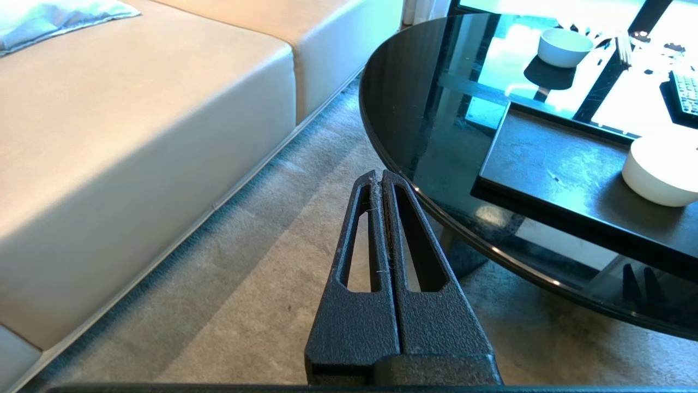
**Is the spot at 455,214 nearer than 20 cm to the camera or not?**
No.

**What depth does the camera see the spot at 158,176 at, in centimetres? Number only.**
65.6

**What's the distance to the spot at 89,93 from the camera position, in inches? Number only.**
25.7

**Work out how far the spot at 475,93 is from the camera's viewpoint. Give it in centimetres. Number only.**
72.1

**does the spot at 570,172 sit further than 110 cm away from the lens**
No.

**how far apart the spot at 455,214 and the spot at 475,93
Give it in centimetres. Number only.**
34.7

